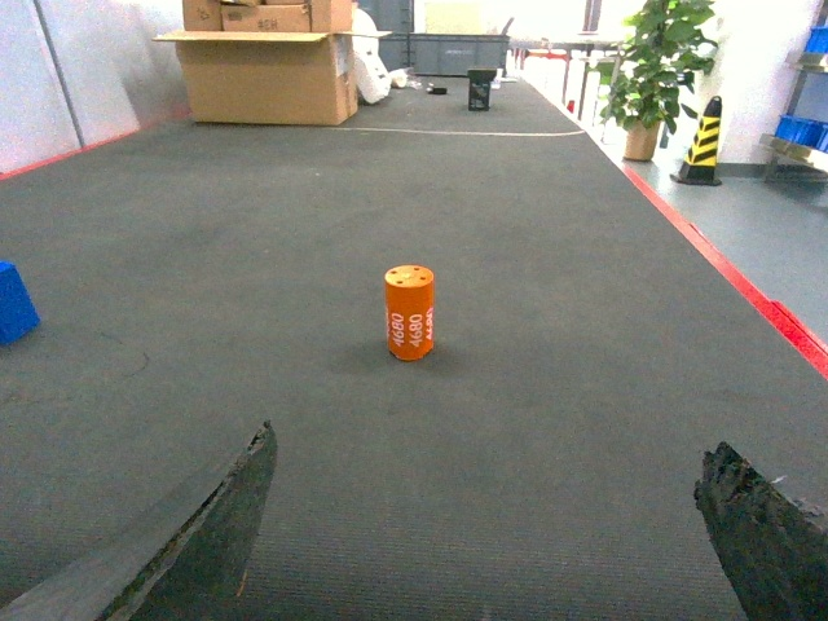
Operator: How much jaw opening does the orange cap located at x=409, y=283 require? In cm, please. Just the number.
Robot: 4.3
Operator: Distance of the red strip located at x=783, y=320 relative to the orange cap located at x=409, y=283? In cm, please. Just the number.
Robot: 42.8
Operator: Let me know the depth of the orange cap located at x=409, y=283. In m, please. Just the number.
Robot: 0.459
